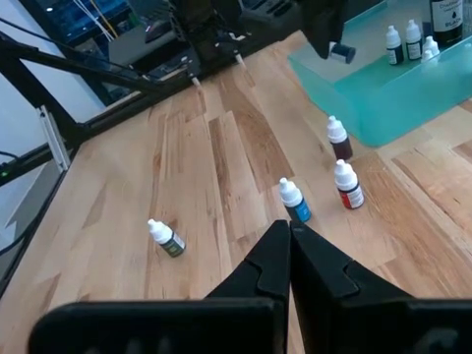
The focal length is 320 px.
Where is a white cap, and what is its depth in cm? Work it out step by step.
Pixel: (337, 134)
Endpoints: (331, 116), (339, 141)
Size in pixels = √((339 − 331)² + (141 − 116)²) = 26 px
Actual size ≈ 2.6 cm
Distance from the camera = focal length × actual size / size in pixels = 320 × 2.6 / 26 = 32.0 cm
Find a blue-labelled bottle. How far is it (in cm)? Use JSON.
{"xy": [293, 201], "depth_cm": 27.4}
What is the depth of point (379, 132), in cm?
30.6
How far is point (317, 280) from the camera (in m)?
0.068
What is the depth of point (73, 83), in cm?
265.1
